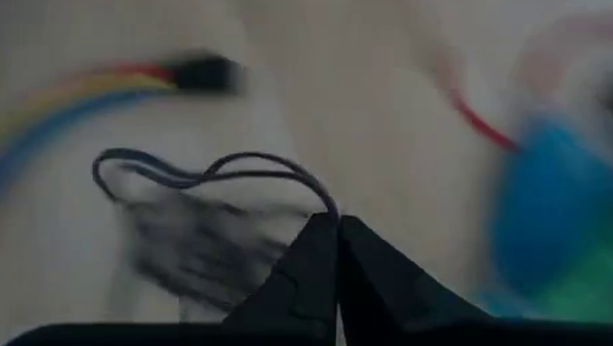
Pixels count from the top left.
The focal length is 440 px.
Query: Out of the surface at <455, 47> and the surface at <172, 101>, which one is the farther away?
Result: The surface at <455, 47> lies farther out.
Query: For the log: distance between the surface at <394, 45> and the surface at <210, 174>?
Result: Approximately 13.2 cm.
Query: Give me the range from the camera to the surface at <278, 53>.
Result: I'd estimate 24.4 cm.
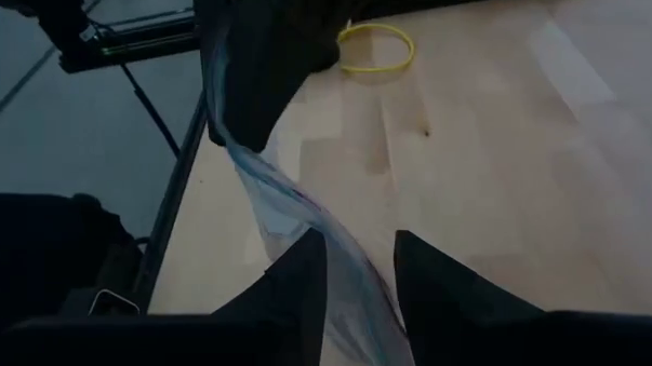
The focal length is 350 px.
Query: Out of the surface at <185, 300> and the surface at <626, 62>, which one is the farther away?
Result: The surface at <626, 62> lies farther out.
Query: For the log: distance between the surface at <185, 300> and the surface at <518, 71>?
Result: Approximately 39.2 cm.
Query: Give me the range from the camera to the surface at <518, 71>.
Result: I'd estimate 37.2 cm.
